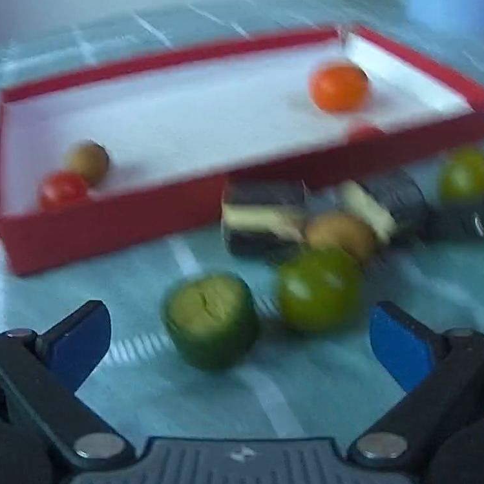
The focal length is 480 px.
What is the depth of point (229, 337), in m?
0.155
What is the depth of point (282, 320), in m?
0.185
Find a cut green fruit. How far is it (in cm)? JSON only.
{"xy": [210, 319], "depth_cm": 15.5}
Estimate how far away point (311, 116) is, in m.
0.343
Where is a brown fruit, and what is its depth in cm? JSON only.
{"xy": [336, 229], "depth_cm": 19.9}
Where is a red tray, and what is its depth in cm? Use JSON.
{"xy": [181, 121], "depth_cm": 34.0}
